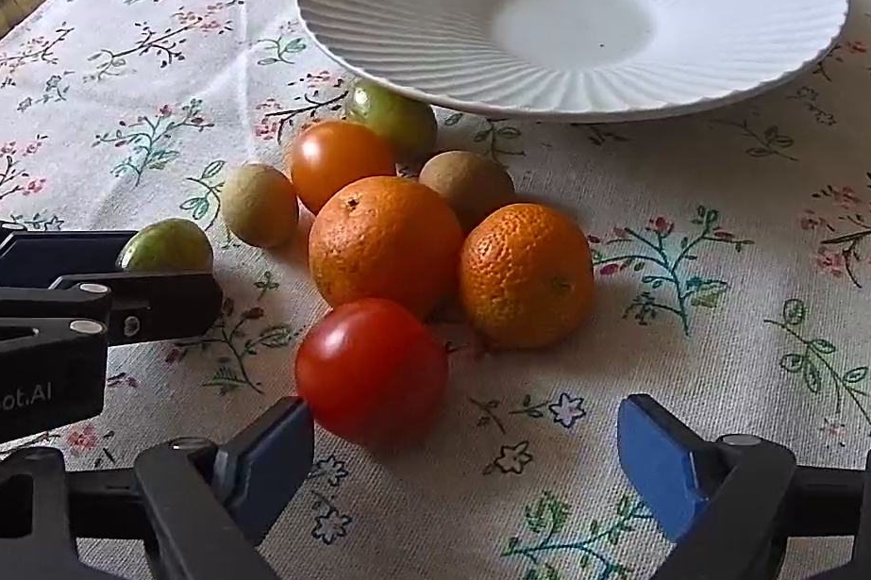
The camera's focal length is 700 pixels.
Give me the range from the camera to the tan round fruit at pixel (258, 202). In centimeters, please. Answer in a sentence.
Looking through the camera, the tan round fruit at pixel (258, 202) is about 20.2cm away.
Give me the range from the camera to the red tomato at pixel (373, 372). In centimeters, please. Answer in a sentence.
Looking through the camera, the red tomato at pixel (373, 372) is about 14.7cm away.
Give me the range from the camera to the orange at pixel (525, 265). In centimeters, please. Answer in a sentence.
Looking through the camera, the orange at pixel (525, 265) is about 16.4cm away.
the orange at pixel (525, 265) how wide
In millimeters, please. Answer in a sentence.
The physical width of the orange at pixel (525, 265) comes out to 33mm.
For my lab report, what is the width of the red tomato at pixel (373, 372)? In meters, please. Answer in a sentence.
To fit around the red tomato at pixel (373, 372), the fingers should spread 0.034m.
